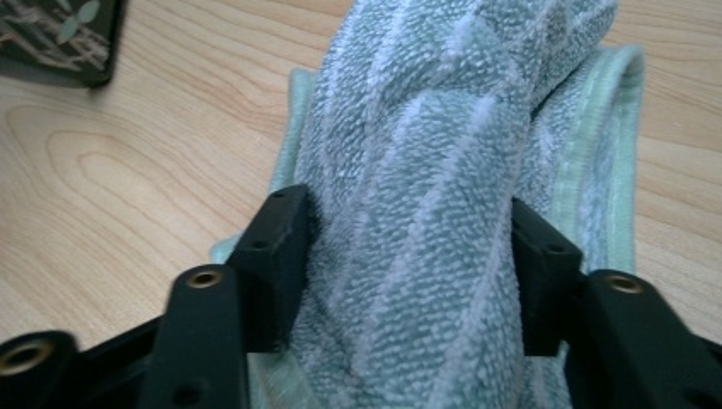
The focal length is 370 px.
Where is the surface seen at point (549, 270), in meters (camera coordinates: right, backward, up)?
(0.037, -0.071, -0.013)

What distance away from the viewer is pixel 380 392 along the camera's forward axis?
6.4 cm

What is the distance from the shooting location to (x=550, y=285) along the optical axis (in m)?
0.072

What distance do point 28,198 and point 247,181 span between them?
0.084m

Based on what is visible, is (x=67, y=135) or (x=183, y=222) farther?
(x=67, y=135)

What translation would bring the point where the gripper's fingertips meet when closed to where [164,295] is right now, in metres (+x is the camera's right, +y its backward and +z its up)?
(-0.070, -0.003, -0.022)

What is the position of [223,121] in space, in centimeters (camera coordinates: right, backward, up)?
(-5.4, -14.7, 3.3)

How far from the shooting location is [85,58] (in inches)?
6.10

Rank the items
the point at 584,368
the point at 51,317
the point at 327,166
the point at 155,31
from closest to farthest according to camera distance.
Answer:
the point at 584,368 < the point at 327,166 < the point at 51,317 < the point at 155,31

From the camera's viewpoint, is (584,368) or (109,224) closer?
(584,368)

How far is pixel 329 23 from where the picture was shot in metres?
0.170

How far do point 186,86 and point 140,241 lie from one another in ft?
0.235

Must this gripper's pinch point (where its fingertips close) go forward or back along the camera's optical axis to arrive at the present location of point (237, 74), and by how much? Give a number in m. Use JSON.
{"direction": "forward", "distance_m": 0.047}

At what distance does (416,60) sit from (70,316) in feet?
0.418

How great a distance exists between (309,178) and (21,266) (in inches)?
4.27

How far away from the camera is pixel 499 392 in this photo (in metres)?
0.065

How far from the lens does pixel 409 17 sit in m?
0.090

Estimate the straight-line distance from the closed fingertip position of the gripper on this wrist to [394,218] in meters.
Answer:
0.037

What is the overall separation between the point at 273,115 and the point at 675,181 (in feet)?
0.467

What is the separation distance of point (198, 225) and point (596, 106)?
135 millimetres

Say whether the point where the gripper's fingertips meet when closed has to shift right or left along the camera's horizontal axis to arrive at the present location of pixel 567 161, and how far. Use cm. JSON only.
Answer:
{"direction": "right", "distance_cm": 5.1}

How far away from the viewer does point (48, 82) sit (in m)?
0.151

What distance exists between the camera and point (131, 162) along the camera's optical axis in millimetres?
142

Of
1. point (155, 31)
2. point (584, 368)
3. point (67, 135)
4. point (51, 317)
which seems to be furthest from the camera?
point (155, 31)

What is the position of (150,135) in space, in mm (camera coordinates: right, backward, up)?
(-84, -147, 27)

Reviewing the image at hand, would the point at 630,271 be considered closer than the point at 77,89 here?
Yes

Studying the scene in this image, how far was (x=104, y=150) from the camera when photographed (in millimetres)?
146
